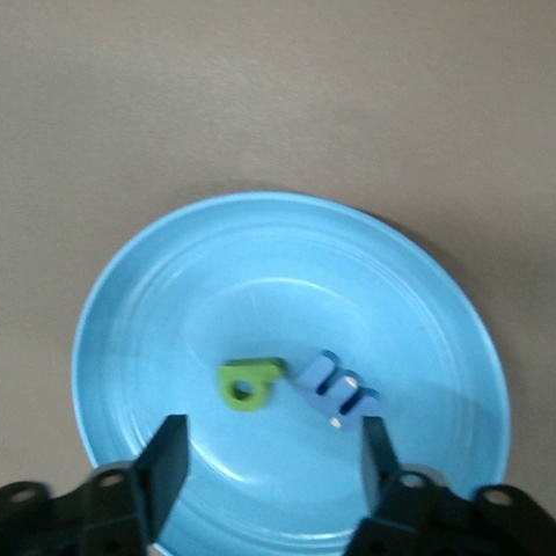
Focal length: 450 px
Operator: What side-to-side motion aligns the claw with the blue plate at (291,277), in centimetres? Answer in JSON. Use signs: + is left.
Robot: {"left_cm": -0.6}
Operator: In the approach direction, what's the distance between the fingertips and the blue plate at (291,277), in centimetres? Answer in JSON.
Robot: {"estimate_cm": 4.6}
